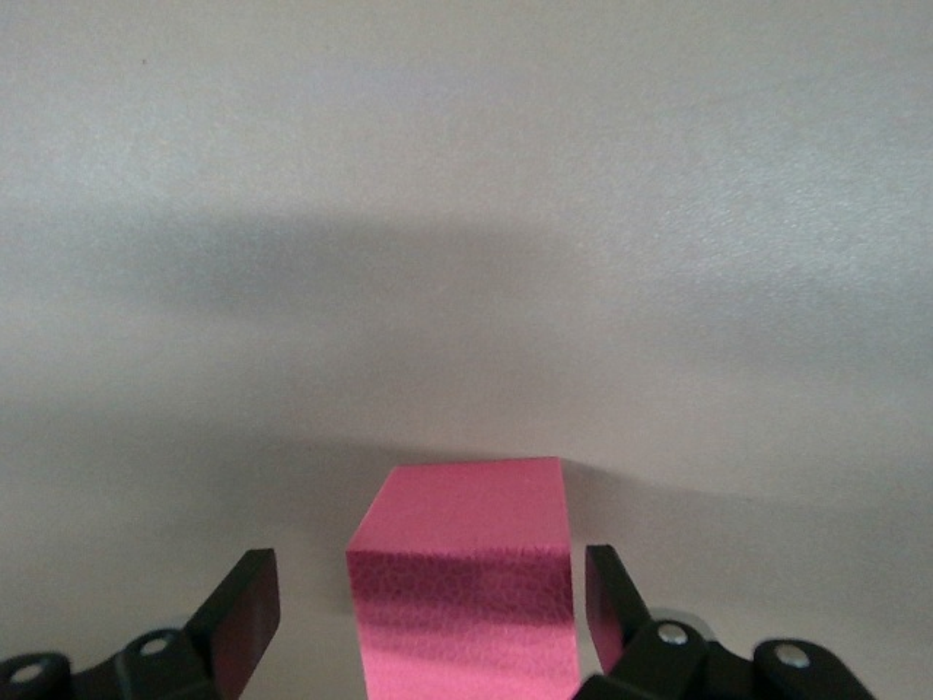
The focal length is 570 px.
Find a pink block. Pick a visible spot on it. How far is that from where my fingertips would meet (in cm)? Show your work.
Where the fingertips would meet: at (432, 557), depth ≈ 16.4 cm
Pink block: at (458, 553), depth ≈ 14.4 cm
Forward = object depth − fingertip depth = 14.4 − 16.4 = -2.0 cm
Right of the fingertips ≈ 0.8 cm
Down from the fingertips ≈ -0.8 cm
Total distance = √(forward² + right² + down²) = √((-2.0)² + 0.8² + (-0.8)²) = 2.3 cm
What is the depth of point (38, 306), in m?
0.21
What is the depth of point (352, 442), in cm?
20.3
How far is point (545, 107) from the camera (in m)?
0.17
